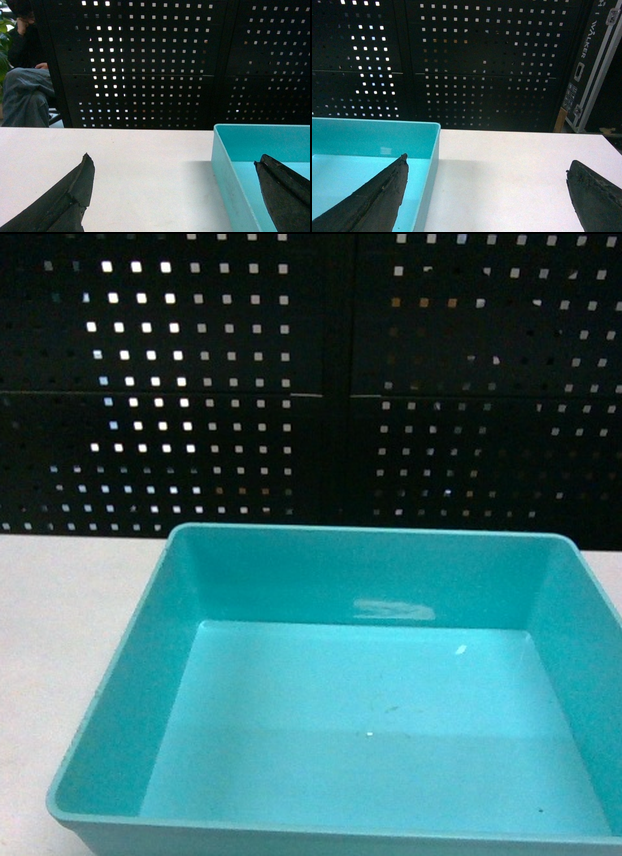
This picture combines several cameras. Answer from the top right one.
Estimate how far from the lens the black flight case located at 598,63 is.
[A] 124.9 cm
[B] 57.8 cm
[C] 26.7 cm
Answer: A
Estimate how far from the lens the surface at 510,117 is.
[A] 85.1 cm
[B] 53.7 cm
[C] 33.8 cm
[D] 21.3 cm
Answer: A
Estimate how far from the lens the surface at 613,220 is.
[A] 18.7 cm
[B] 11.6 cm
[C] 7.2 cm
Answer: C
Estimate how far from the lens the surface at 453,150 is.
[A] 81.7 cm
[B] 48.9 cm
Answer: B
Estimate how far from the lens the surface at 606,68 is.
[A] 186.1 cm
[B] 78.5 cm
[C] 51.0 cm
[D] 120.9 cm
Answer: D
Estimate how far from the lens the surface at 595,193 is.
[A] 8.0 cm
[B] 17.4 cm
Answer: A
